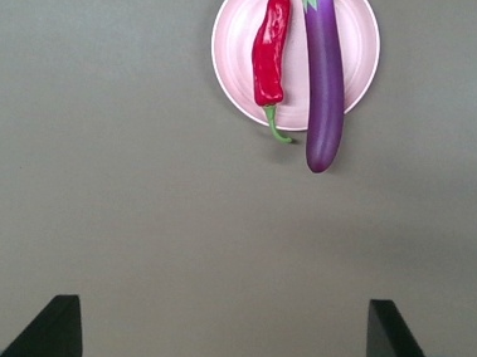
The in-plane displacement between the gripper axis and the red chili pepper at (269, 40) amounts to 2.6 centimetres right and 14.5 centimetres up.
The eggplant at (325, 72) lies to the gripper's right.
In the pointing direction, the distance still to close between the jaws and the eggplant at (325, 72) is 39.2 centimetres.
